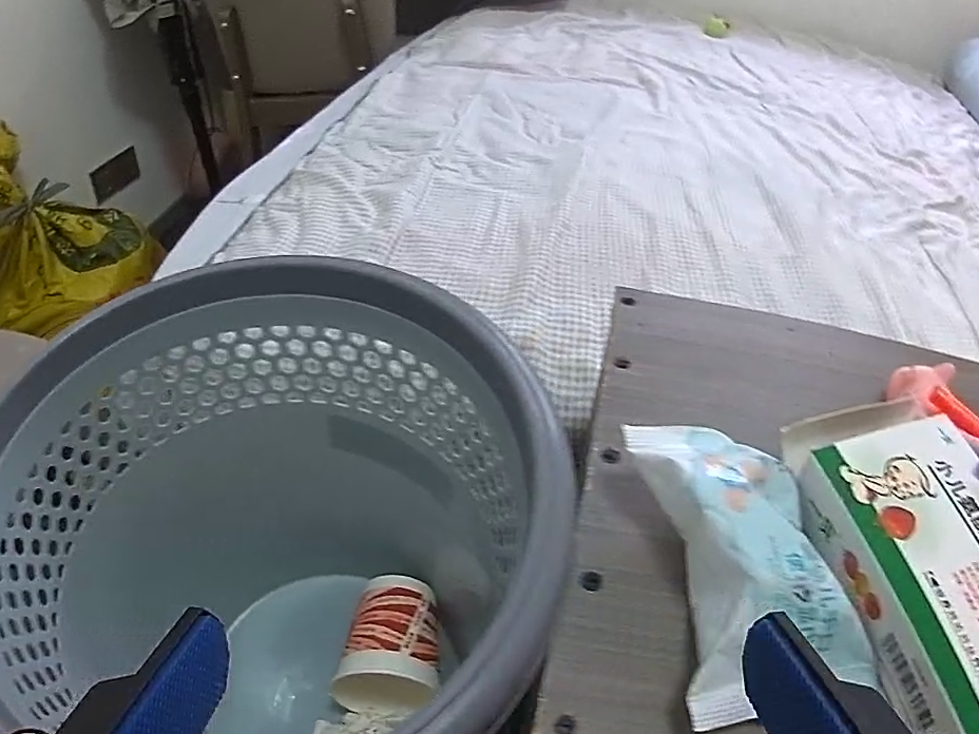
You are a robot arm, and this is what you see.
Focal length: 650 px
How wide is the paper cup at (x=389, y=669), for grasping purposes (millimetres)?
I'd estimate 59 millimetres.

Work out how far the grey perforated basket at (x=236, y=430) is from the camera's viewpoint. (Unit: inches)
Close to 14.1 inches.

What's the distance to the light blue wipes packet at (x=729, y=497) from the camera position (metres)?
The depth is 0.199 metres.

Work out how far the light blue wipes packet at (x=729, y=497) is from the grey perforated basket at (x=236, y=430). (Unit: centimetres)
Estimated: 27.7 centimetres.

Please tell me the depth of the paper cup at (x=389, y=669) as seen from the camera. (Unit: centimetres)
Its depth is about 36.5 centimetres.

